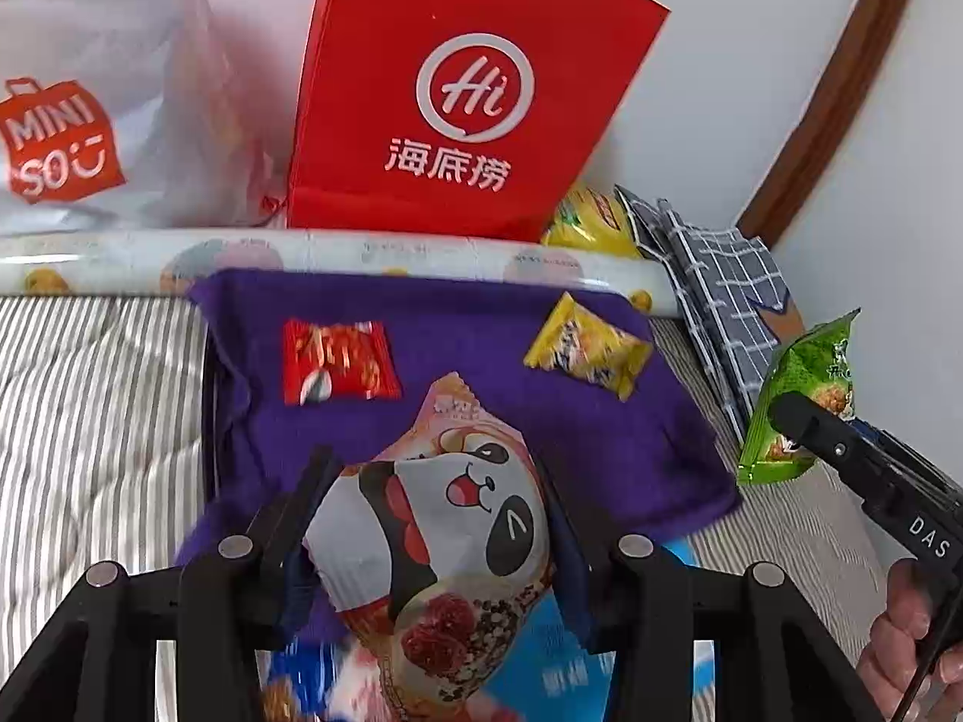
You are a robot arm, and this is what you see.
[INFO] the panda-print snack bag at <442, 539> ↔ the purple towel at <487, 343> distance (m): 0.27
[INFO] the red packet at <337, 361> ↔ the red paper bag at <458, 68> distance (m): 0.21
[INFO] the red packet at <337, 361> length estimate (m): 0.07
[INFO] width (the red packet at <337, 361>) (m): 0.04
[INFO] the panda-print snack bag at <442, 539> camera range (m): 0.08
